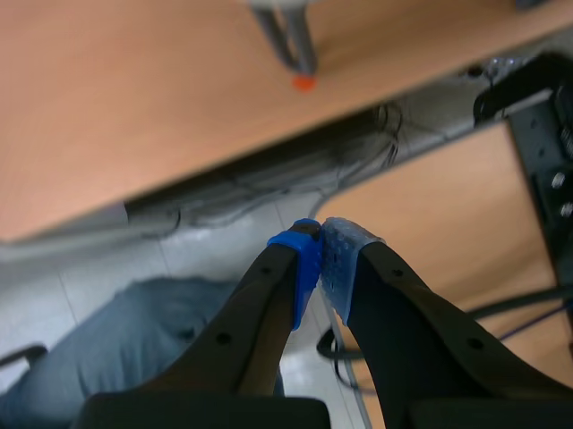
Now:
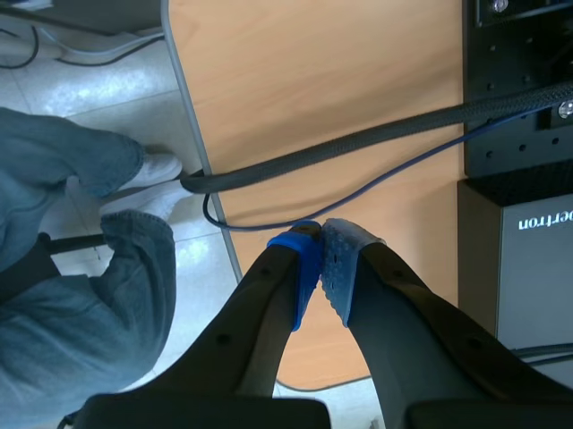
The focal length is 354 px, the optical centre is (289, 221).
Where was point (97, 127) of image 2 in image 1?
[215, 274]
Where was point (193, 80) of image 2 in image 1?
hidden
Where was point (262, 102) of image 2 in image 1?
hidden
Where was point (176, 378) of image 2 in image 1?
on the gripper
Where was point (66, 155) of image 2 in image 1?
[200, 307]
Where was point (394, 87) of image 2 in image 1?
[488, 270]
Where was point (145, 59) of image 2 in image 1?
[255, 218]
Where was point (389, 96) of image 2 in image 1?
[485, 277]
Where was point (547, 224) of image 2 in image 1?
out of view
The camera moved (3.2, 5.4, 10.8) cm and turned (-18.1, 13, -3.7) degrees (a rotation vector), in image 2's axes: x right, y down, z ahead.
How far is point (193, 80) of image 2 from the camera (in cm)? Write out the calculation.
Same point in image 1: hidden, so can't triangulate
Depth by eye ≈ 29.6 cm
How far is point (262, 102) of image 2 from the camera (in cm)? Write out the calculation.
Same point in image 1: hidden, so can't triangulate
Depth by eye ≈ 30.5 cm
